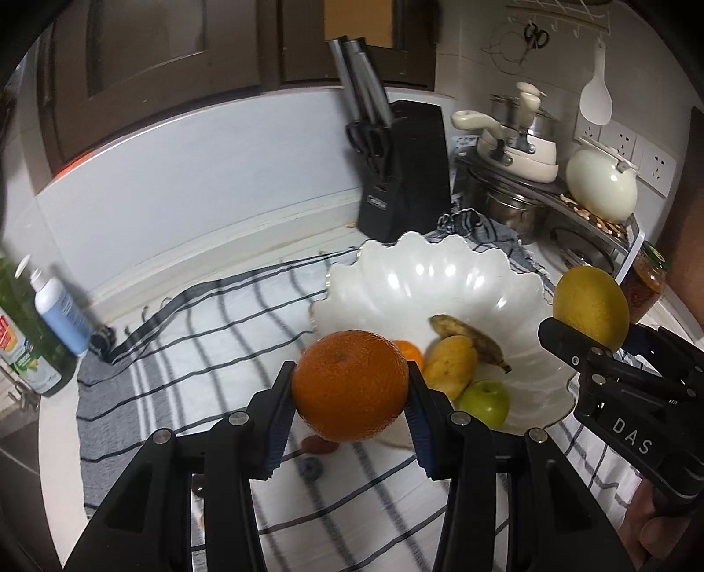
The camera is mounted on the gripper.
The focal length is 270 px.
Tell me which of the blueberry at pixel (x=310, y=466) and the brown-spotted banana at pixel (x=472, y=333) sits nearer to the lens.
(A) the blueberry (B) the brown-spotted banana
(A) the blueberry
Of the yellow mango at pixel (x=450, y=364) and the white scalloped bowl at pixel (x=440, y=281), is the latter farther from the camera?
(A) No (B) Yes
(B) Yes
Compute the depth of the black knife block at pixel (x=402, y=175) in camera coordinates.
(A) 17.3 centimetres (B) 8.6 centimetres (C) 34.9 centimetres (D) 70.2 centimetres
(C) 34.9 centimetres
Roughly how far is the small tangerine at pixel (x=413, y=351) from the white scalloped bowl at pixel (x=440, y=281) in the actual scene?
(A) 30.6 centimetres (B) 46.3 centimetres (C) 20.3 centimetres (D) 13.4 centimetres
(D) 13.4 centimetres
